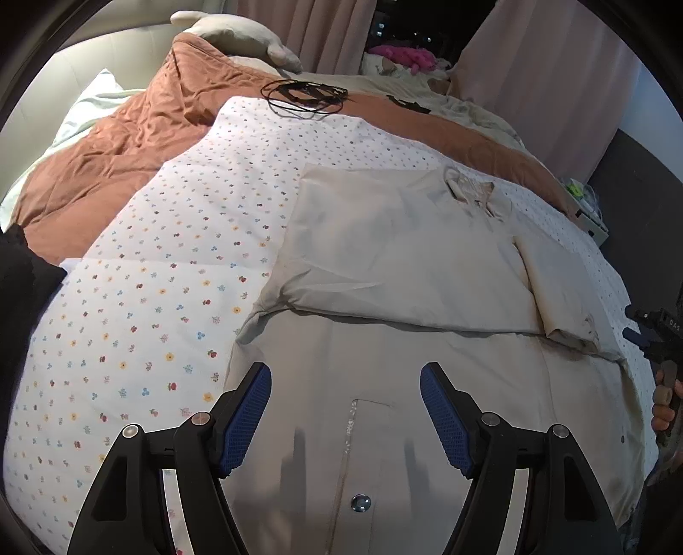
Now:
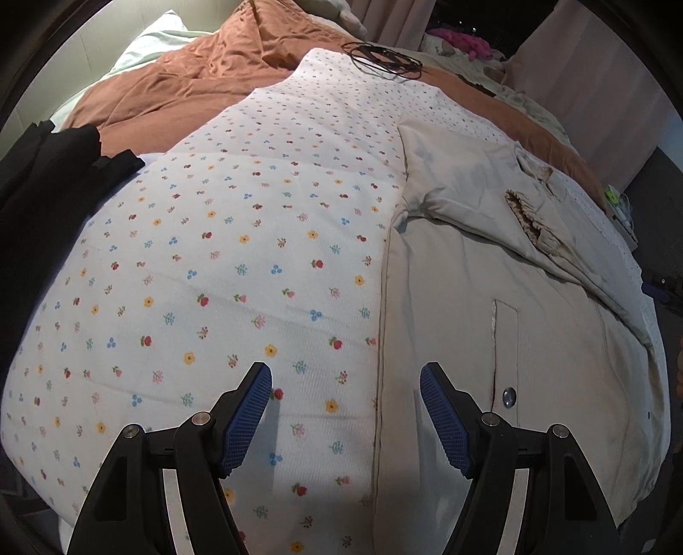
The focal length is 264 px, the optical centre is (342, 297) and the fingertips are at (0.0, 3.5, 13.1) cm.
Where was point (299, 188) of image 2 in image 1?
[170, 298]
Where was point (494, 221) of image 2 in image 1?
[378, 292]
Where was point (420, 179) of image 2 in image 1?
[282, 266]
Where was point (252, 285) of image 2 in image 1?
[130, 406]
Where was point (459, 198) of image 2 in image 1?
[334, 274]
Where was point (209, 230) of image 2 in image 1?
[104, 354]
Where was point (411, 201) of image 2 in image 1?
[266, 298]
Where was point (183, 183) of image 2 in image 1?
[90, 298]
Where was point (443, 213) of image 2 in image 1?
[303, 304]
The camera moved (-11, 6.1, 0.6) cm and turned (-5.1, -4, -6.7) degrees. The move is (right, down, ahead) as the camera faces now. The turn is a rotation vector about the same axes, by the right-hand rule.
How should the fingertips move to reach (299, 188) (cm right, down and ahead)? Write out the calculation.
In image 1: (170, 298)
Lens distortion: too large to triangulate
Estimated depth ≈ 21.7 cm
Right of the camera ≈ -3.9 cm
Down from the camera ≈ -9.7 cm
Offset = (right, down, depth) - fingertips = (-3.9, -9.7, 21.7) - (0.0, 3.5, 13.1) = (-3.9, -13.2, 8.6) cm
Would closing now pinch that exact spot? no
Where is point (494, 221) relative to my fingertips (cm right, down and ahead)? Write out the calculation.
In image 1: (378, 292)
Lens distortion: too large to triangulate
Estimated depth ≈ 24.0 cm
Right of the camera ≈ 16.1 cm
Down from the camera ≈ -8.1 cm
Offset = (right, down, depth) - fingertips = (16.1, -8.1, 24.0) - (0.0, 3.5, 13.1) = (16.1, -11.6, 10.9) cm
Would closing now pinch that exact spot? no
